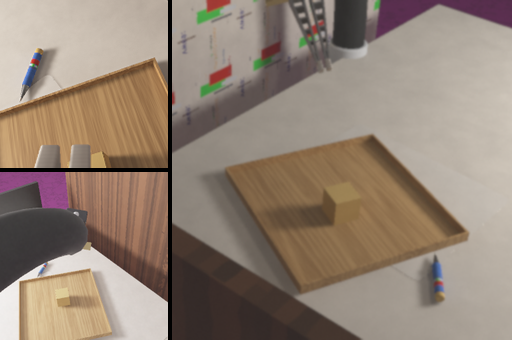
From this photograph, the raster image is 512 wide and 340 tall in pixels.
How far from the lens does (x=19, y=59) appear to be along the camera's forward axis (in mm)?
456

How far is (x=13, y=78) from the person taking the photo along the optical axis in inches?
17.47

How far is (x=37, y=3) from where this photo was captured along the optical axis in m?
0.500

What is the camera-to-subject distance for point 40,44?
45.8cm

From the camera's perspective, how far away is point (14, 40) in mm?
476

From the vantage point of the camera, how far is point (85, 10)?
463 millimetres

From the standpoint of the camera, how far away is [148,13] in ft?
1.402

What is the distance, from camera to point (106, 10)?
0.451m

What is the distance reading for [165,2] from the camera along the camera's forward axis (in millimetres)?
427
